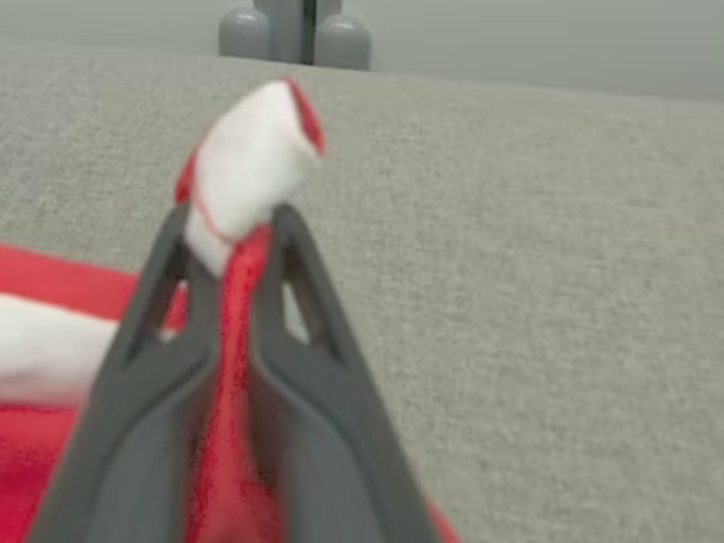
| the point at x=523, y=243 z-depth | 0.250 meters |
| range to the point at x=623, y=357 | 0.221 meters |
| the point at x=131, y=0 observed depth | 0.604 meters |
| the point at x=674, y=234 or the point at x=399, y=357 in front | The point at x=399, y=357 |
